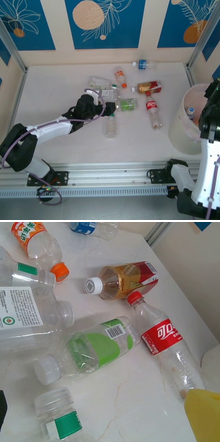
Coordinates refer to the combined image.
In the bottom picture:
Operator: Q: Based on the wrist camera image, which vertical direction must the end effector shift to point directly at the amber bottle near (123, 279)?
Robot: Up
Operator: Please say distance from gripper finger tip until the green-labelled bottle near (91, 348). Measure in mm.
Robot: 131 mm
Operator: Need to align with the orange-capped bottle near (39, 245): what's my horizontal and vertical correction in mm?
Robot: Left by 90 mm, then up by 72 mm
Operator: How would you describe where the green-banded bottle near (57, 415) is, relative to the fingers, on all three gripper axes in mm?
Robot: Left by 36 mm, then down by 80 mm, then forward by 55 mm
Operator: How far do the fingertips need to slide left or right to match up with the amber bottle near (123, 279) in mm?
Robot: Right by 55 mm
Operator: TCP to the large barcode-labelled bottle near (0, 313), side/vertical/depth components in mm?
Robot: Left by 103 mm, then up by 4 mm, then forward by 117 mm
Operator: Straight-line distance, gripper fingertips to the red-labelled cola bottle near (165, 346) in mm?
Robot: 257 mm
